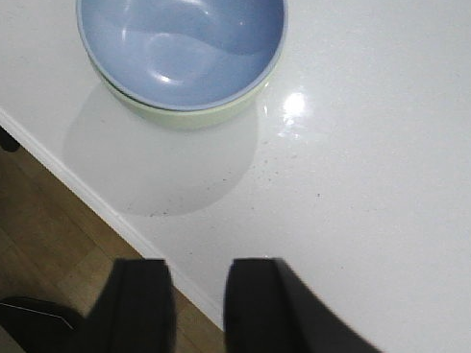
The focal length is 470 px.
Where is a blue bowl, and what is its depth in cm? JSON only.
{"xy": [183, 25], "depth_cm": 35.8}
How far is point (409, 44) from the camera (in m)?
0.380
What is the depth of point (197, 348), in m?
1.010
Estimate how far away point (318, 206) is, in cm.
32.6
